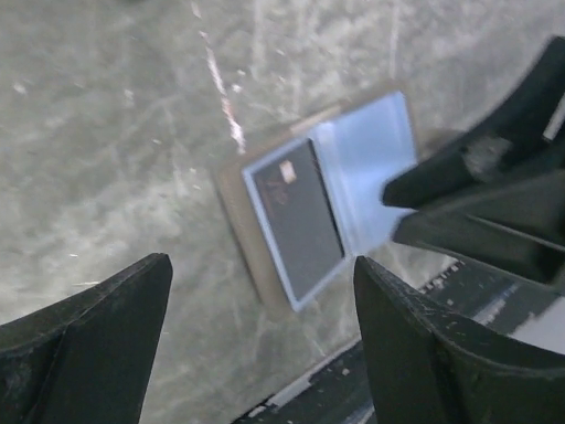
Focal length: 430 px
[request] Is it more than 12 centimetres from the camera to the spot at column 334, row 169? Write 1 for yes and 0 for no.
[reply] 1
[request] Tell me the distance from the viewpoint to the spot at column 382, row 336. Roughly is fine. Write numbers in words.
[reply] Twelve centimetres
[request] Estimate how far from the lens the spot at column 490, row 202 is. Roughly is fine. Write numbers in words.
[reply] Twenty centimetres
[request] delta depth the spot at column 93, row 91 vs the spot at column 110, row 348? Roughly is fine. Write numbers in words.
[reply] Ten centimetres
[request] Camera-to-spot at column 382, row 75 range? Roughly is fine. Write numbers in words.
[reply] Twenty-nine centimetres
